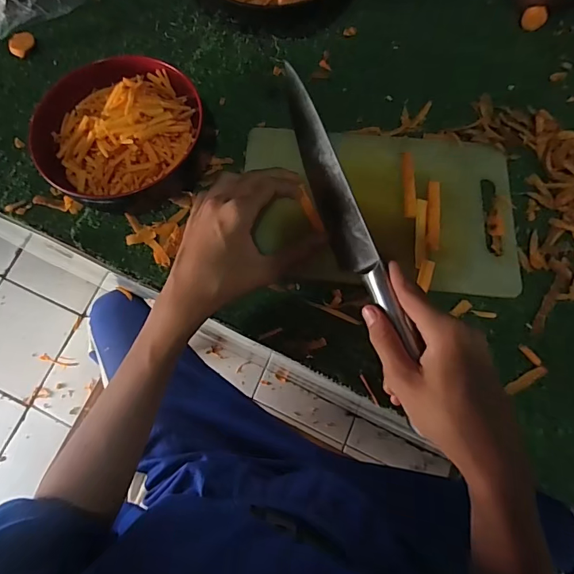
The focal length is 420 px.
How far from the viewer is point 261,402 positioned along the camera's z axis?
1.358 meters

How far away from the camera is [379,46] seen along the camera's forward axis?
1.424ft

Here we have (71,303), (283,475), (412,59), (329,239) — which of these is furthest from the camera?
(71,303)

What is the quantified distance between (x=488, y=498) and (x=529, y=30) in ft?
1.515

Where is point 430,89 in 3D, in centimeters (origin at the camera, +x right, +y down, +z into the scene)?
(14.7, -20.5, 42.6)

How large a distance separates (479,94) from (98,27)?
16.40 inches

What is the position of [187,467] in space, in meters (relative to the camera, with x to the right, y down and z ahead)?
(-0.119, 0.208, 0.506)

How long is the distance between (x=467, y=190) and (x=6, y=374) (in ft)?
4.791

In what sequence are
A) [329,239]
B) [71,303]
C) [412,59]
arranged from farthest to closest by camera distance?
1. [71,303]
2. [412,59]
3. [329,239]

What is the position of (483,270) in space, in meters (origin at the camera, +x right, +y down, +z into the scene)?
(0.168, -0.017, 0.380)

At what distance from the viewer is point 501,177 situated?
402mm

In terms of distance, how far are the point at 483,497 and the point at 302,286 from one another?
18.6cm

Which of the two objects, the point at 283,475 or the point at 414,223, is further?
the point at 283,475

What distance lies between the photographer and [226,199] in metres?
0.322

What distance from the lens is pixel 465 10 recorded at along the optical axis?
0.454m

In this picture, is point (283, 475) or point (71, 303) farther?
point (71, 303)

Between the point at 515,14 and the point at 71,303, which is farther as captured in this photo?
the point at 71,303

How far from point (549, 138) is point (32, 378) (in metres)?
1.465

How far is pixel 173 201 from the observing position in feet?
1.219

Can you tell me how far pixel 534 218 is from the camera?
0.403 meters

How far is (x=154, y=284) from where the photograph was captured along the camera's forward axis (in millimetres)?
359

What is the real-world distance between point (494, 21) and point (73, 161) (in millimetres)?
467

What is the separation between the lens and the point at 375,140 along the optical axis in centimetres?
40.0
